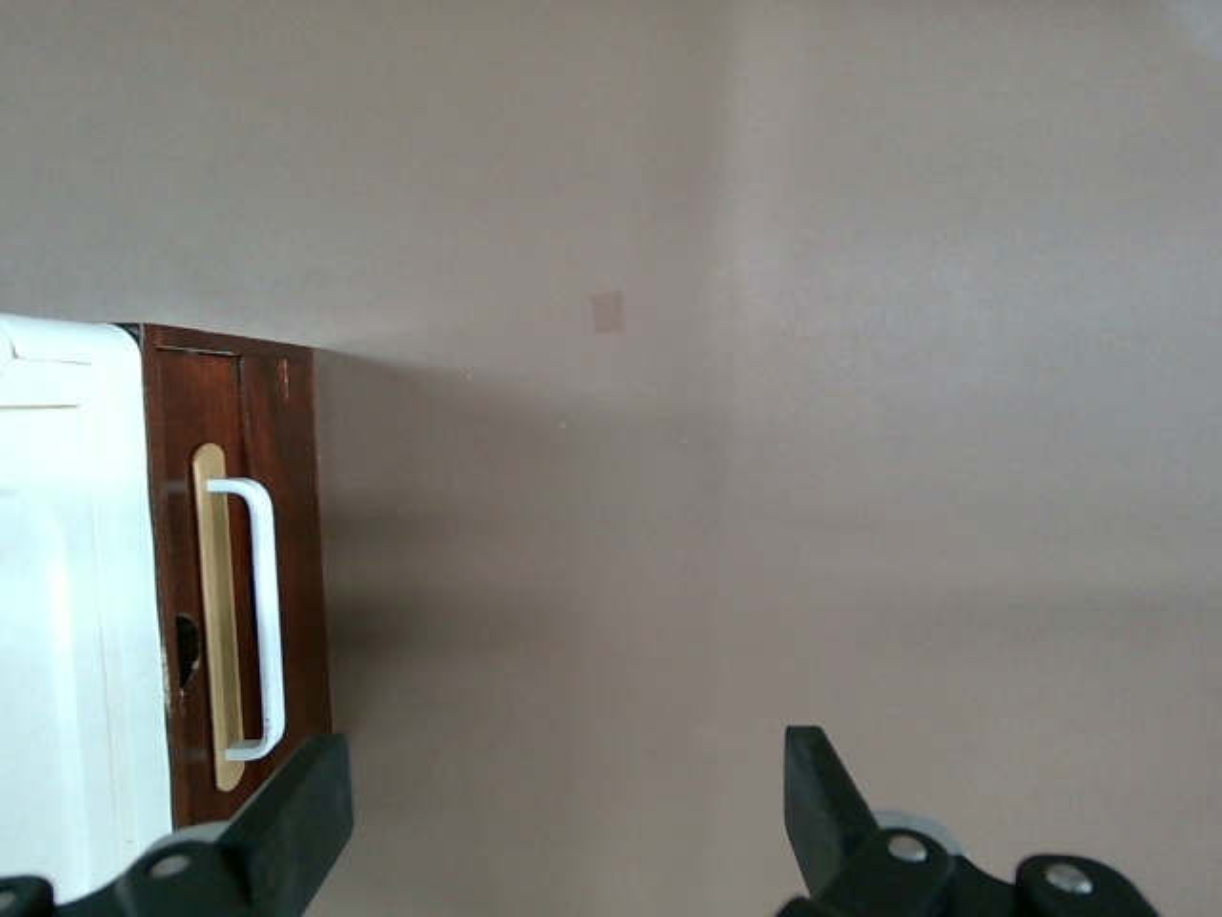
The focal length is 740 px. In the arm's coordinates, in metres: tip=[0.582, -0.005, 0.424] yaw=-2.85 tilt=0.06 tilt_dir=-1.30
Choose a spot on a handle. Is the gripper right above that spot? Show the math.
Handle: at (268, 612)
Where the gripper would land: (598, 476)
Gap right in the picture ≈ -0.191 m
Gap up in the picture ≈ -0.060 m
Picture right, in the arm's axes = (cos(yaw), sin(yaw)) = (cos(-2.85), sin(-2.85)) = (-0.958, -0.287)
Picture up, in the arm's axes = (-sin(yaw), cos(yaw)) = (0.287, -0.958)
Move = gap right * picture right + gap up * picture up = -0.191 * (-0.958, -0.287) + (-0.060) * (0.287, -0.958) = (0.166, 0.112) m
Target = tip + move = (0.582, -0.005) + (0.166, 0.112) = (0.748, 0.107) m
Length of the move = sqrt(0.166^2 + 0.112^2) = 0.200 m
Lined up (within 0.02 m)? 0.200 >= 0.02, so no
